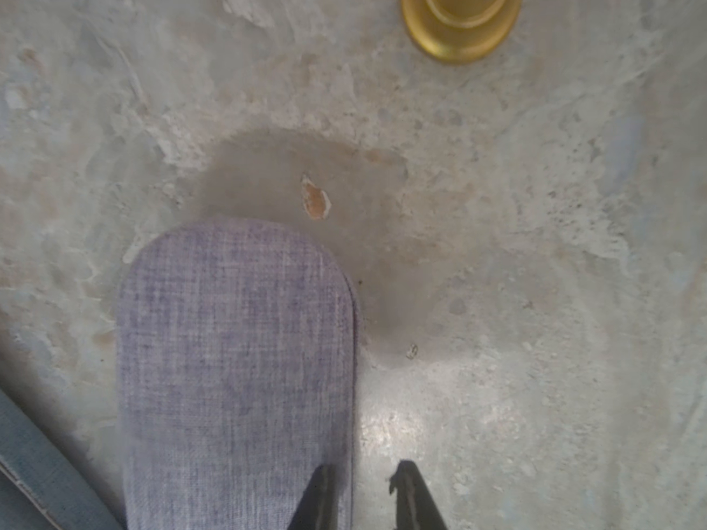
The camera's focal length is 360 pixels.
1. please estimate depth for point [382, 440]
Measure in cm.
12.6 cm
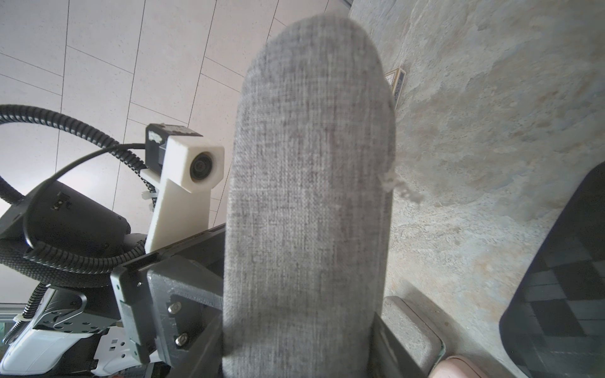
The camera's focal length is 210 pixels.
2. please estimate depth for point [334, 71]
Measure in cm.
6.2 cm
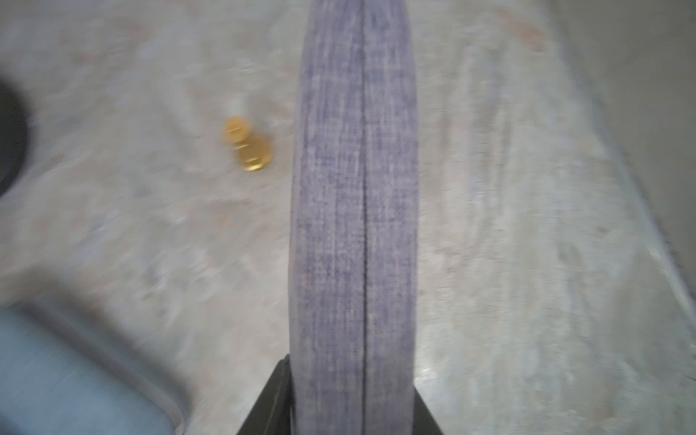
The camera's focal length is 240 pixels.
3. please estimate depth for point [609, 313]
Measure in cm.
21.8 cm
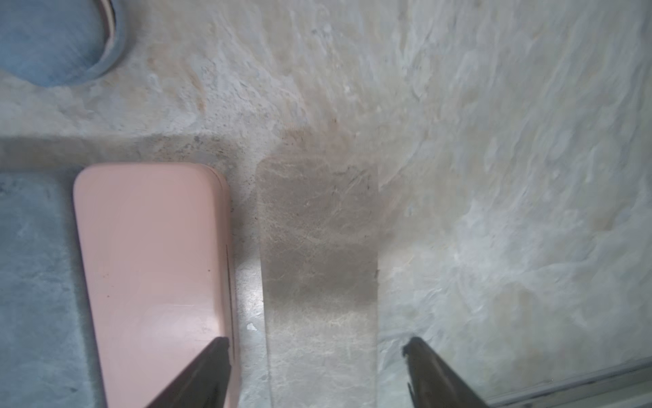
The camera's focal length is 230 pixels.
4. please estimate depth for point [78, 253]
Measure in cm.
11.7 cm
